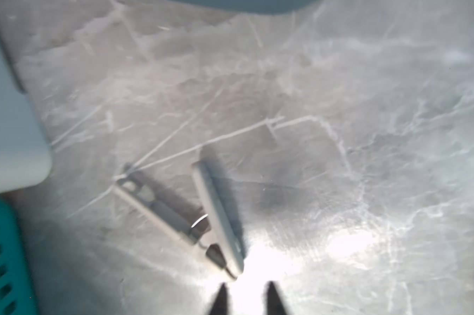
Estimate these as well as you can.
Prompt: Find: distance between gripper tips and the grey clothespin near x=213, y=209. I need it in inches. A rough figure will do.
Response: Approximately 2 inches.

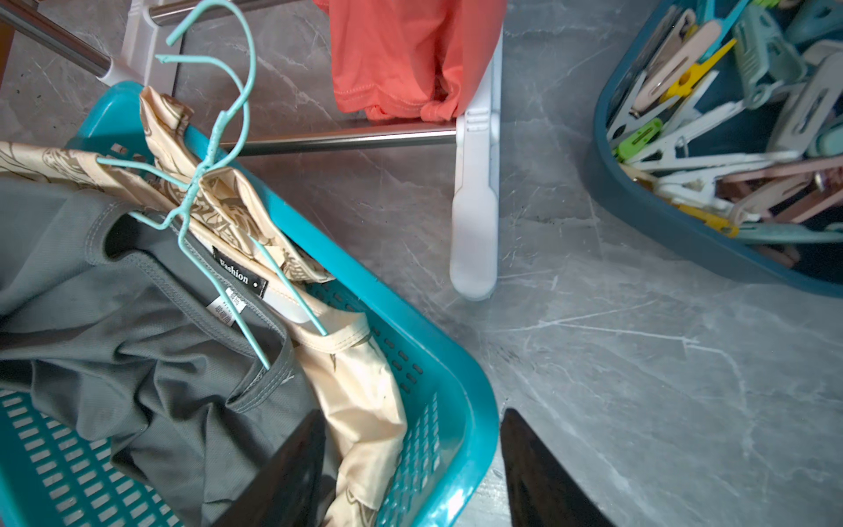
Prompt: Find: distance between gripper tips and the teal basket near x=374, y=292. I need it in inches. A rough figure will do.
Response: Approximately 3 inches.

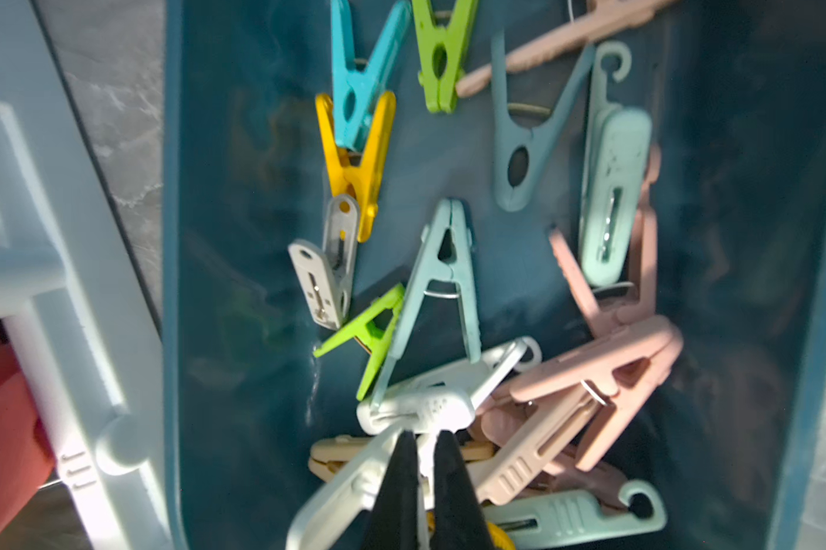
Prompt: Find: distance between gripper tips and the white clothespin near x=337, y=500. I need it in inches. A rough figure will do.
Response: Approximately 2 inches.

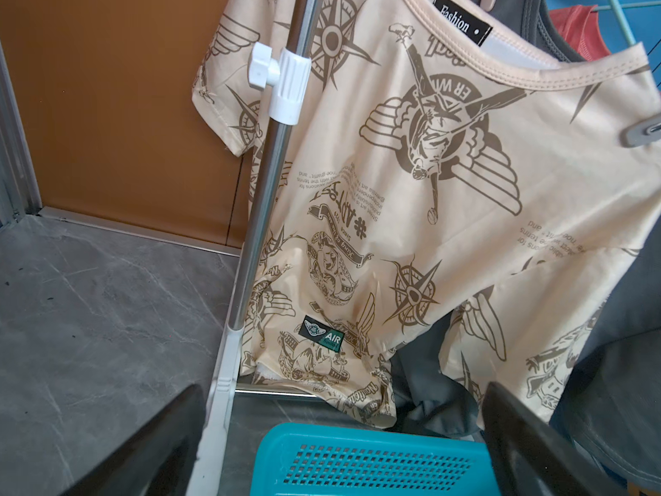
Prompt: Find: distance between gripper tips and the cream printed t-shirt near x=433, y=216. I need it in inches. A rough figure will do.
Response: Approximately 9 inches.

